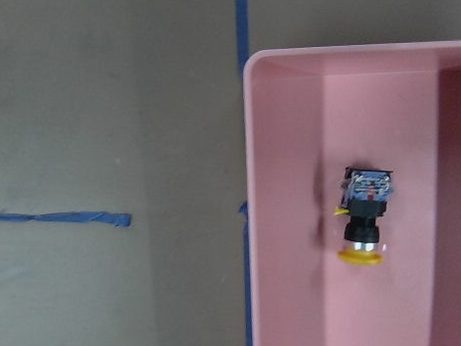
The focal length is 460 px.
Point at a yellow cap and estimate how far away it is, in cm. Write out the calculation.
Pixel: (366, 258)
Edges: (338, 255), (382, 259)
Span in the image = sqrt((382 - 338)^2 + (259 - 255)^2) = 44 px
Actual span: about 3.4 cm
Distance from the camera = focal length * actual span / span in the image = 460 * 3.4 / 44 = 35.5 cm
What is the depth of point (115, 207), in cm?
39.6
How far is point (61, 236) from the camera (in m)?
0.400
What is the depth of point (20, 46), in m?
0.368
